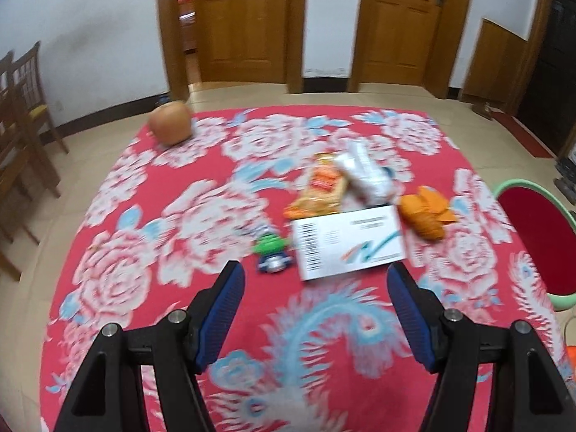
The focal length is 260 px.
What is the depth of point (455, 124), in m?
1.68
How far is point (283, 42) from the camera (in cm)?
163.2
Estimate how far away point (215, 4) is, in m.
1.41
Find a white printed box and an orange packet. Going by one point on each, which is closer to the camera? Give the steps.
White printed box: at (348, 241), depth ~ 20.4 cm
Orange packet: at (319, 189), depth ~ 25.5 cm
Depths: 20.4 < 25.5
Closer: white printed box
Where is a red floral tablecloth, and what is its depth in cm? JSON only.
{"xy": [164, 214], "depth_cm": 24.2}
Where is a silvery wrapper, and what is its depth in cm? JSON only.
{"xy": [370, 170], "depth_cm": 24.9}
